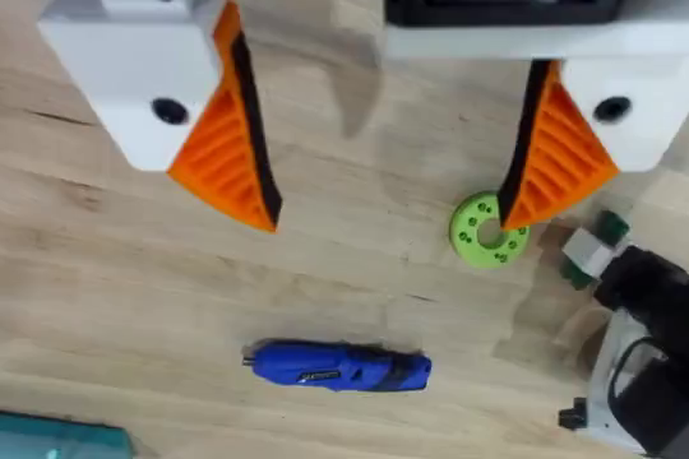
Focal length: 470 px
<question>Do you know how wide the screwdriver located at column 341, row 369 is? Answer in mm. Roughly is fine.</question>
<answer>53</answer>
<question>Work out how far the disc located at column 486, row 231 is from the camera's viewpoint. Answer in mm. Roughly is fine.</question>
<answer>547</answer>
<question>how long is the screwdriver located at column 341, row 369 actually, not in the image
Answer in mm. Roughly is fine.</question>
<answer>215</answer>
